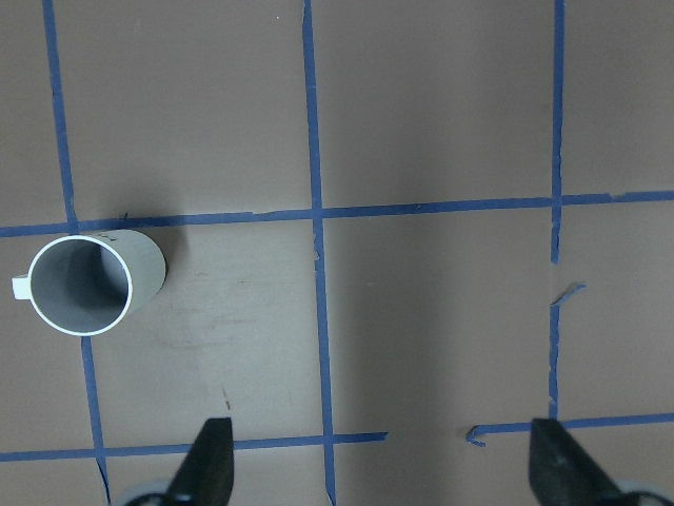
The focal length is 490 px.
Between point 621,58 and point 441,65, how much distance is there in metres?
0.17

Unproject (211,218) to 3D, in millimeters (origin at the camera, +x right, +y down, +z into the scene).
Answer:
(-127, -36, 481)

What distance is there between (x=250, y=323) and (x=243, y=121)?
19.9 centimetres

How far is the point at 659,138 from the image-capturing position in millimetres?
481

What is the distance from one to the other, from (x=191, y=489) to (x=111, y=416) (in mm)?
459

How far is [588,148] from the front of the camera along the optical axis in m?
0.48

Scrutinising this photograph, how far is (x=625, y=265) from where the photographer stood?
19.57 inches

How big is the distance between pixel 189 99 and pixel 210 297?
0.19m

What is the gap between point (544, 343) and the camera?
1.660ft

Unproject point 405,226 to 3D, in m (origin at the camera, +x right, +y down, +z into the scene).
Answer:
(0.066, -0.029, 0.486)

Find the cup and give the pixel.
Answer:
(126, 272)

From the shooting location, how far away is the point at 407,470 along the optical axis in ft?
1.71

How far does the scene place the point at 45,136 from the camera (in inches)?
18.34

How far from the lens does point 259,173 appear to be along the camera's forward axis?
476mm

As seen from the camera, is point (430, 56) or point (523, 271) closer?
point (430, 56)

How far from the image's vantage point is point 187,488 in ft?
0.36

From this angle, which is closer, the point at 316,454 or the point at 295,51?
the point at 295,51
